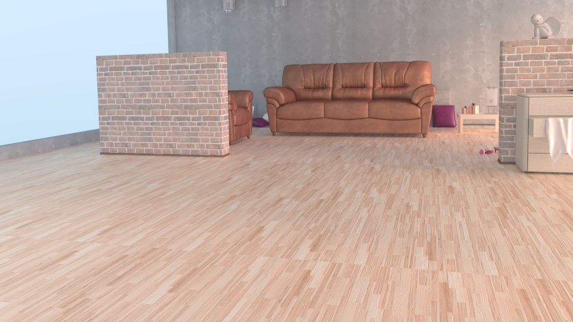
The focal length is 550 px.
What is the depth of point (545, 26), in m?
4.59
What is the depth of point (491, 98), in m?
7.23
